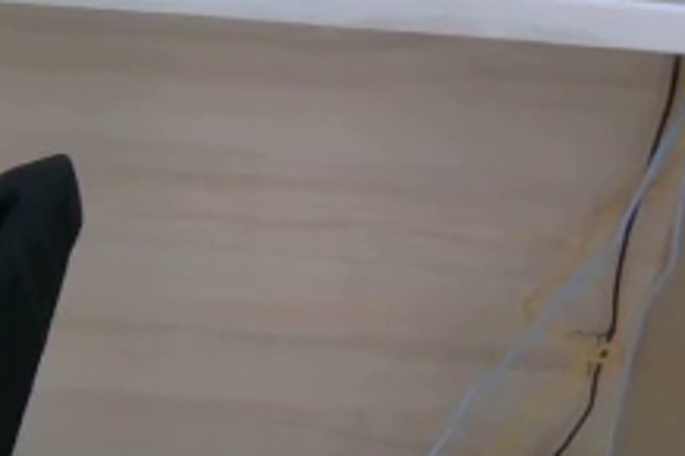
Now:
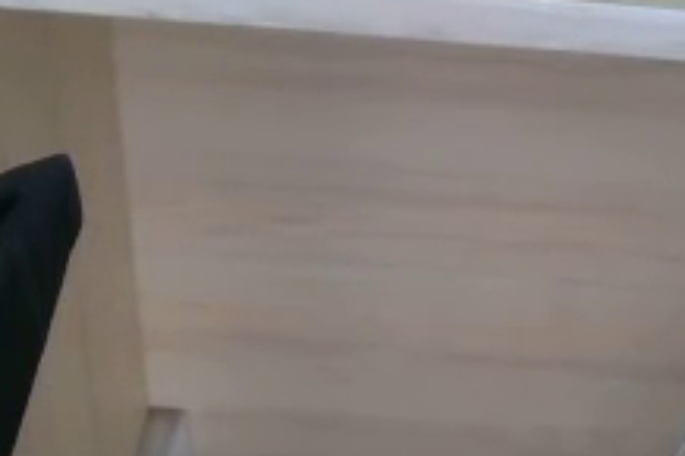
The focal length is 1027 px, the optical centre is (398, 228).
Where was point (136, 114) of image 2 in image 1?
out of view
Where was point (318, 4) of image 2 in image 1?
out of view
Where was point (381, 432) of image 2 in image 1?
[187, 407]
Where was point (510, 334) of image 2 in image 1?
[295, 311]
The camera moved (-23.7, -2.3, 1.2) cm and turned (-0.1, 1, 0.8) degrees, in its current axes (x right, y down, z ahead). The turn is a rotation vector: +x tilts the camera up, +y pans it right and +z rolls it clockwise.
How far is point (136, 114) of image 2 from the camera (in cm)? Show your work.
Same point in image 1: out of view, so can't triangulate
Estimated depth: about 88.2 cm
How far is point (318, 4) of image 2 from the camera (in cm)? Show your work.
Same point in image 1: out of view, so can't triangulate
Estimated depth: about 35.3 cm
